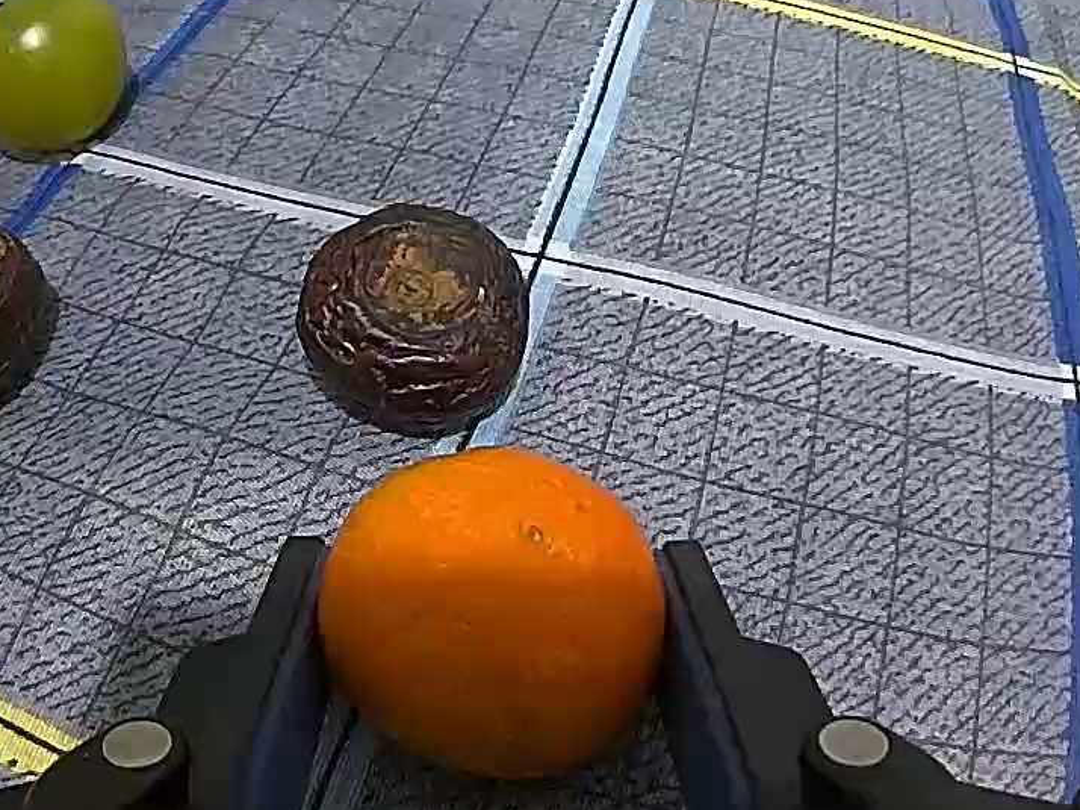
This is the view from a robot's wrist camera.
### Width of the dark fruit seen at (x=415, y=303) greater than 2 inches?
nope

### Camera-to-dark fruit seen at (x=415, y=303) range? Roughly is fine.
5 inches

